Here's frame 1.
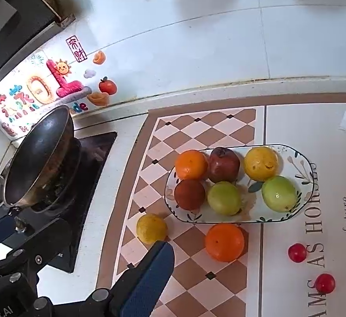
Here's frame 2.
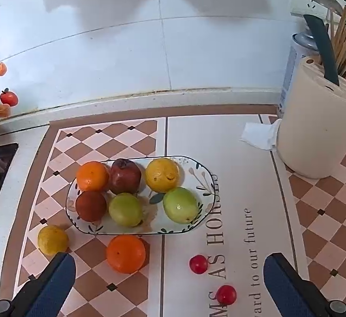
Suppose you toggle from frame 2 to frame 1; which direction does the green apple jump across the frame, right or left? right
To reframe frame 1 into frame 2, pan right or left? right
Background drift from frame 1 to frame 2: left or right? left
